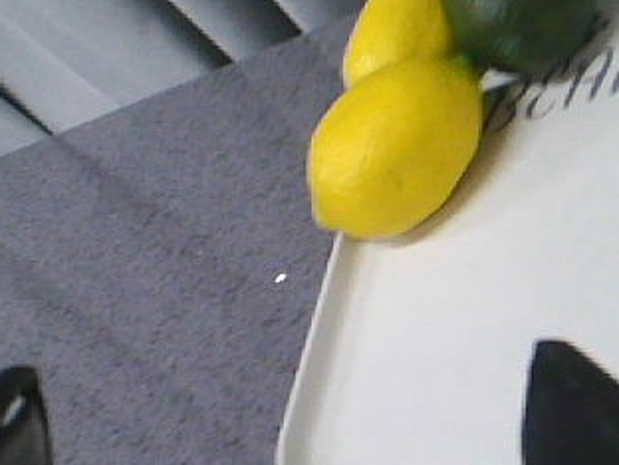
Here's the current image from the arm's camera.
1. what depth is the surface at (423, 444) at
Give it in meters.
0.36 meters
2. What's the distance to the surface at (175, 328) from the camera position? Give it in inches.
20 inches
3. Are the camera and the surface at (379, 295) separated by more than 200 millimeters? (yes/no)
Yes
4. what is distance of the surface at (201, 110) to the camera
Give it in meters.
0.63 meters
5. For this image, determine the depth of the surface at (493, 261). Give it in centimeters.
39 centimeters
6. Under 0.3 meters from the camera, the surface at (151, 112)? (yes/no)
No
